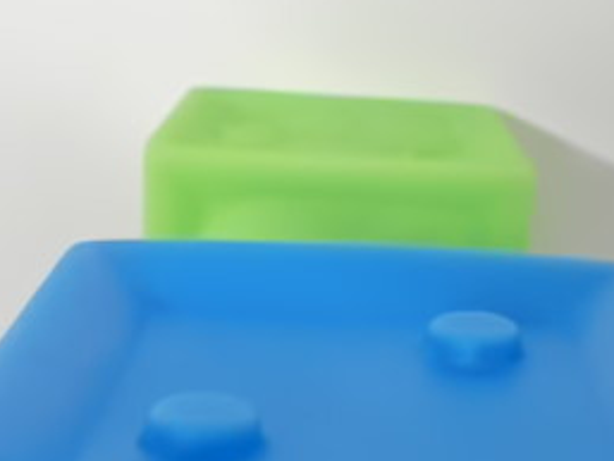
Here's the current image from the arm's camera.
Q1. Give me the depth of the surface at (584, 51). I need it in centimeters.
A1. It's about 20.8 centimeters away.

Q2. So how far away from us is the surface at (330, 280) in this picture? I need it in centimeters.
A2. Depth: 9.2 centimeters.

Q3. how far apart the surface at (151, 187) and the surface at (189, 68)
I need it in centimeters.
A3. It's about 5.3 centimeters.

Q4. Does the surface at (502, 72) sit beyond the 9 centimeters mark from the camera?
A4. yes

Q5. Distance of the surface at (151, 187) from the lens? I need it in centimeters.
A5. Around 16.3 centimeters.

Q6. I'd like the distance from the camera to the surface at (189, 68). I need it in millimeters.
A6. About 211 millimeters from the camera.

